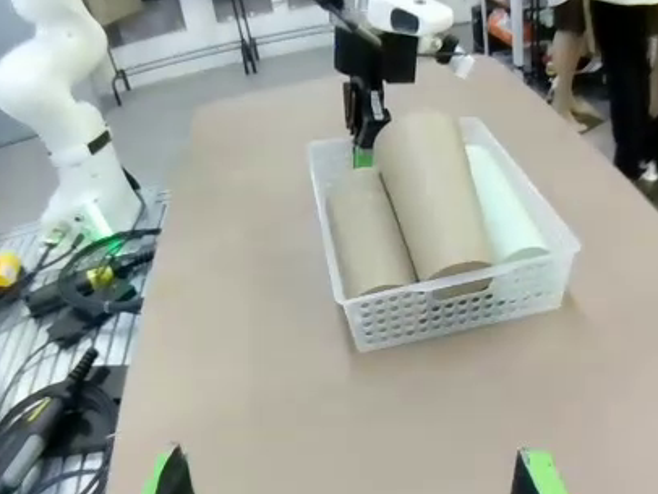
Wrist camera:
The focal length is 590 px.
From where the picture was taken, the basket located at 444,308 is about 485 mm away.
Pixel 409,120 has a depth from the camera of 517 mm.
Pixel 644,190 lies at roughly 2065 mm from the camera.
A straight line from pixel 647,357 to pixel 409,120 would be 294 mm long.
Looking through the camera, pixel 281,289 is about 606 mm away.
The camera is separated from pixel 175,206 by 795 mm.
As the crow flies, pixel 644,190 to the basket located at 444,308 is 1957 mm.
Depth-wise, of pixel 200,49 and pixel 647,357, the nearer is pixel 647,357.
